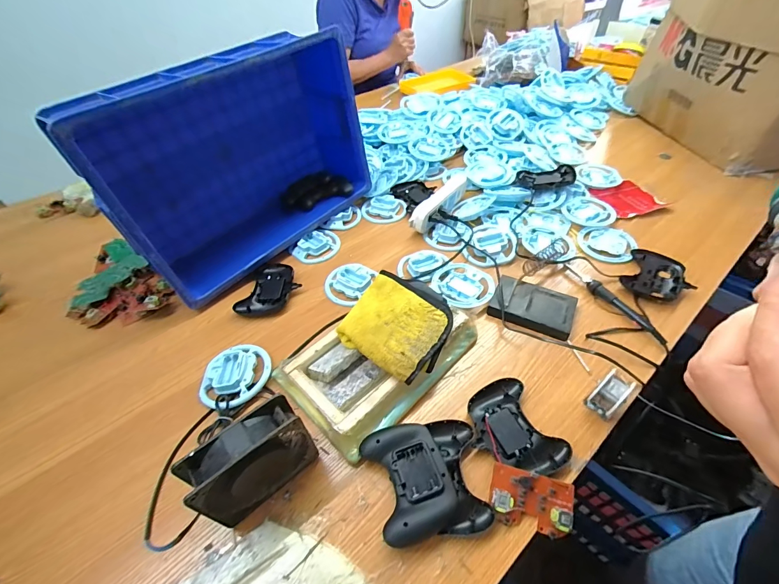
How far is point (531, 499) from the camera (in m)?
0.390
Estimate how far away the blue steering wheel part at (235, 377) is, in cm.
52.4
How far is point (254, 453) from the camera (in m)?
0.369
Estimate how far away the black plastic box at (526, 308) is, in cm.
59.4
